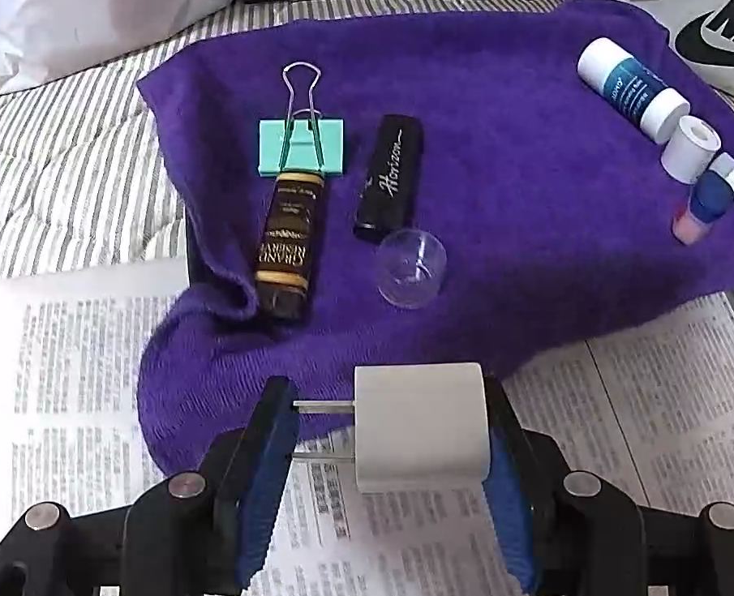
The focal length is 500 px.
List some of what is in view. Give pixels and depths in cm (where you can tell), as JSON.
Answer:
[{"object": "tape roll", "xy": [690, 148], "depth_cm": 23.2}, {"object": "clear cup", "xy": [409, 267]}, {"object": "green binder clip", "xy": [302, 142], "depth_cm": 23.1}, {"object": "dark bottle", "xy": [291, 247], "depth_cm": 20.3}, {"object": "purple towel", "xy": [495, 186], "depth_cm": 23.9}, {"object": "black tube", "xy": [390, 179], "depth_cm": 22.3}]

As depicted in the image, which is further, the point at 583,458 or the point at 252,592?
the point at 583,458

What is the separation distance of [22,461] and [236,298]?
0.380 ft

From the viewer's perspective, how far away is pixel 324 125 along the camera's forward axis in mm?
230

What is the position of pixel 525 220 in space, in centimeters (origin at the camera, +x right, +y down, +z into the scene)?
(7.6, -3.7, 22.8)

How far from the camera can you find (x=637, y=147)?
0.264m

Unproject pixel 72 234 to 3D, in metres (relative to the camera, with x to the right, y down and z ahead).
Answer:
(-0.152, -0.030, 0.224)

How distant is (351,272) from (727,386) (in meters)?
0.186

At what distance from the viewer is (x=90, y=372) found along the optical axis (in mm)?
182

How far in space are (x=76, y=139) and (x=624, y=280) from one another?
1.044 ft

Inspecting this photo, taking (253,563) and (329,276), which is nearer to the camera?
(253,563)

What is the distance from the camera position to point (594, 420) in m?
0.182

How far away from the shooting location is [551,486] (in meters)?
0.078

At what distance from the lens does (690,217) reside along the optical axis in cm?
20.9

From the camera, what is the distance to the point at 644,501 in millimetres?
162

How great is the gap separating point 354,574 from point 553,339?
12.0cm

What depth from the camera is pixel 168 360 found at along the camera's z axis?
152 mm

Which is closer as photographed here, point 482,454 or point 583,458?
point 482,454
